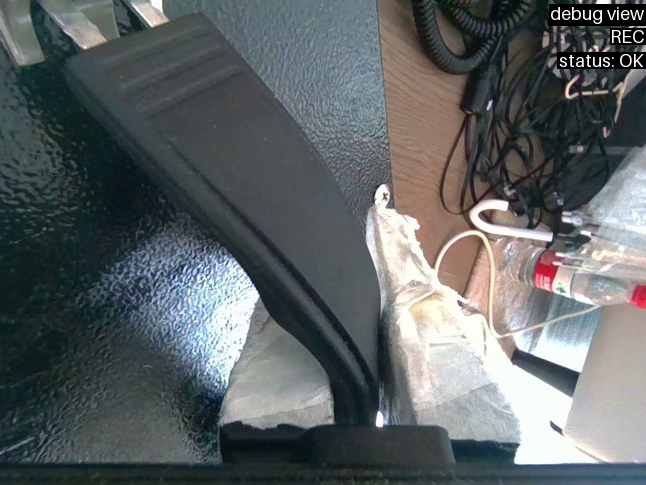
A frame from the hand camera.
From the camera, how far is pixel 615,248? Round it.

63 cm

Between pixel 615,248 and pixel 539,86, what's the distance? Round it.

32 cm

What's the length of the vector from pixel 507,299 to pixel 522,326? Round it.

11 cm

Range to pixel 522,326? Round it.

94 cm

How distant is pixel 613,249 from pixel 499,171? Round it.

22 cm

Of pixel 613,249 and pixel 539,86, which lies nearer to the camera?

Pixel 613,249

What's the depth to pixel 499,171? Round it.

77 cm

